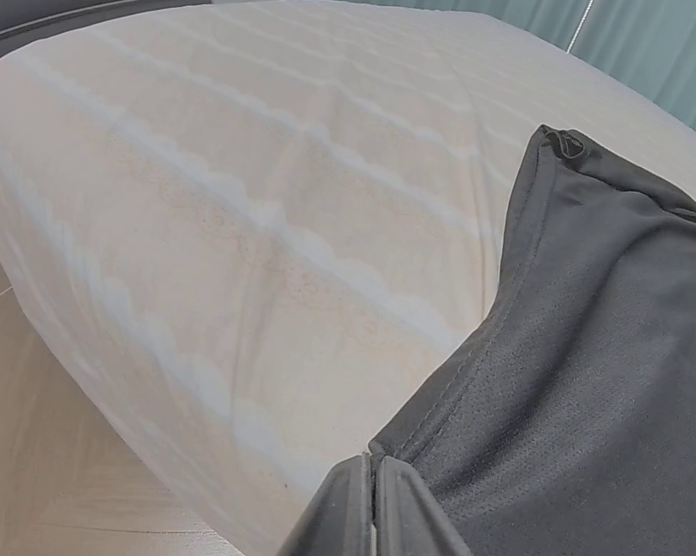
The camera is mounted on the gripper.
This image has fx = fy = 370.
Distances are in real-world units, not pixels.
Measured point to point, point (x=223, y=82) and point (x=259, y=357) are 235 millimetres apart.
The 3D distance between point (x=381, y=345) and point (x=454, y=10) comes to 1892 millimetres.
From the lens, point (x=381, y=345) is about 142 millimetres away.
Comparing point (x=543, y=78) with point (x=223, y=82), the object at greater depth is point (x=543, y=78).
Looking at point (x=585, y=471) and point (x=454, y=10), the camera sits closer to point (x=585, y=471).
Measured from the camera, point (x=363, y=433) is 120 millimetres away.
